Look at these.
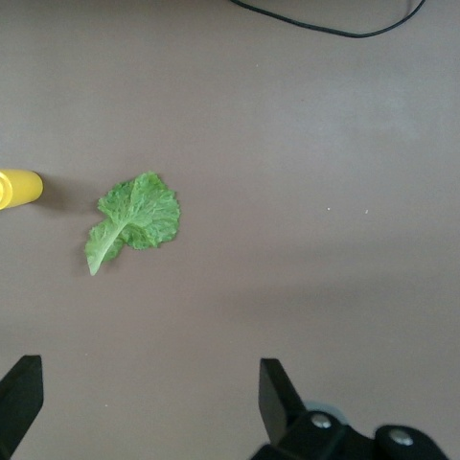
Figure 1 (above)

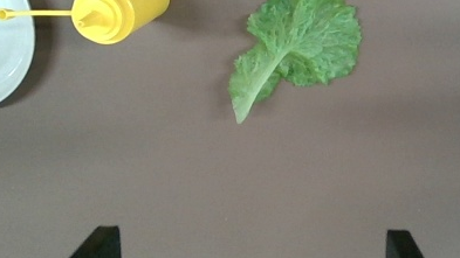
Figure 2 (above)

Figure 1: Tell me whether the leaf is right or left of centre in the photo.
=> left
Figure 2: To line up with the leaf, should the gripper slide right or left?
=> right
